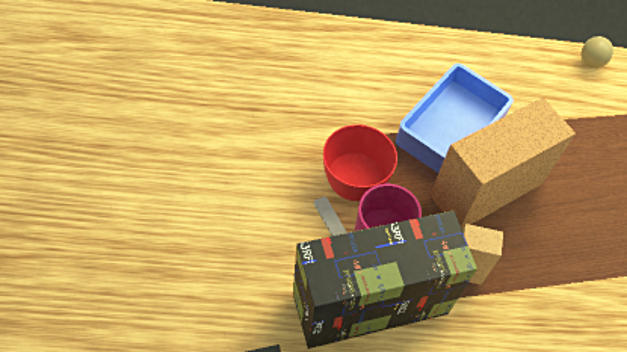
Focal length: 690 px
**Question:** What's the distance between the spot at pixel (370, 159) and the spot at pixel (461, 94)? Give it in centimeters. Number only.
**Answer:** 22.0

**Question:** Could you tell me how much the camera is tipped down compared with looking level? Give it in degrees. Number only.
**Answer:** 58

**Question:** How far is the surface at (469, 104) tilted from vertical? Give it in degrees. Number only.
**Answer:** 90

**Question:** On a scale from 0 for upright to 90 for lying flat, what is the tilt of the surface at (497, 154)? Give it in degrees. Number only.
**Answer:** 90

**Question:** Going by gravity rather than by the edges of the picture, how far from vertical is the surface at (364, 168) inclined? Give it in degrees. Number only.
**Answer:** 90

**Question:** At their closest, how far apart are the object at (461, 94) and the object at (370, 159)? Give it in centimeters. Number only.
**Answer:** 4.2

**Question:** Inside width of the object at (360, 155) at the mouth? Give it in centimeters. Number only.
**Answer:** 11.2

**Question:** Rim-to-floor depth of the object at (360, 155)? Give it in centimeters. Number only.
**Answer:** 6.0

